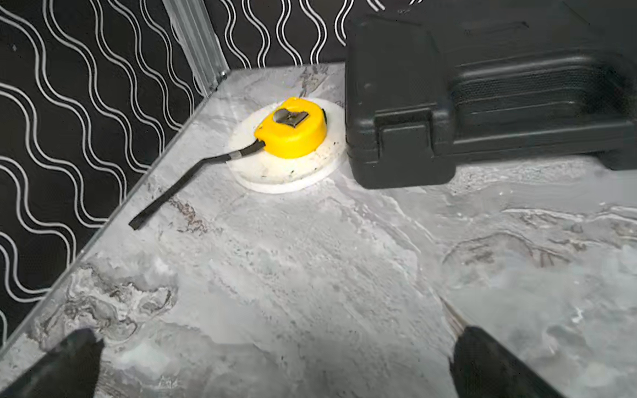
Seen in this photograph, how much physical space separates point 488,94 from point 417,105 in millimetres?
55

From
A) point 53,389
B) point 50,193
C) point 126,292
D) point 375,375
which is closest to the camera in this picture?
point 53,389

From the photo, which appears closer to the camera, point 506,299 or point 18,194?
point 506,299

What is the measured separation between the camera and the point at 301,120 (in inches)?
12.30

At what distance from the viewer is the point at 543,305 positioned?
208 mm

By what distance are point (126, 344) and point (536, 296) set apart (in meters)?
0.23

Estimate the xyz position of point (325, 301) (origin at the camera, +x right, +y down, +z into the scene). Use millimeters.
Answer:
(3, 55, 230)

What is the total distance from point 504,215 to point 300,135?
0.15 metres

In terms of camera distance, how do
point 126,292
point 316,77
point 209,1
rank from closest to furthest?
point 126,292
point 316,77
point 209,1

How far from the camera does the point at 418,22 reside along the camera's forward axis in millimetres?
316

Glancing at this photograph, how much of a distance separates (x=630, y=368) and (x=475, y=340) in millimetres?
134

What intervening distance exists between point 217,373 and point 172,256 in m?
0.10

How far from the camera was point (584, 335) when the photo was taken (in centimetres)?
19.6

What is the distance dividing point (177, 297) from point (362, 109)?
0.17 metres

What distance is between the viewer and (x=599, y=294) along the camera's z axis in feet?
0.68

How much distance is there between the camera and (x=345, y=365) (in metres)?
0.20

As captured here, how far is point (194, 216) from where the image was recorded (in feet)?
0.98

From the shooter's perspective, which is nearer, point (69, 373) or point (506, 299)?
point (69, 373)

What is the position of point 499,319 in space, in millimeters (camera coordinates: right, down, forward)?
(89, 55, 207)

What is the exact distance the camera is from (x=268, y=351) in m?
0.21

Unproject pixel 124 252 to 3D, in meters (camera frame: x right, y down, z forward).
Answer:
(-0.156, 0.039, 0.288)

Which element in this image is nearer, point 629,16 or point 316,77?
point 629,16

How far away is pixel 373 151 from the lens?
0.829ft
